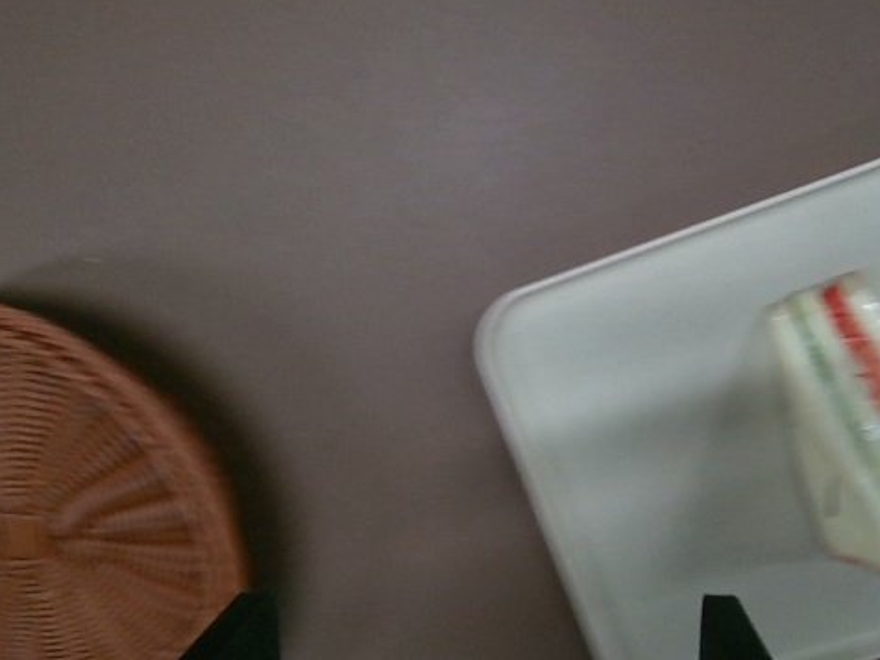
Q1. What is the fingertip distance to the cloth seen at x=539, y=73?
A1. No cloth visible

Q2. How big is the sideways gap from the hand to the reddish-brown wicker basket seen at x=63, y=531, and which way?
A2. Left by 26.7 centimeters

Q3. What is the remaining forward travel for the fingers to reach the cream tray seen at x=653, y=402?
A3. 22.2 centimeters

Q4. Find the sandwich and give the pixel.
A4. x=877, y=429

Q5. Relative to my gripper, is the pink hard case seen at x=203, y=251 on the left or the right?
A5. Not visible

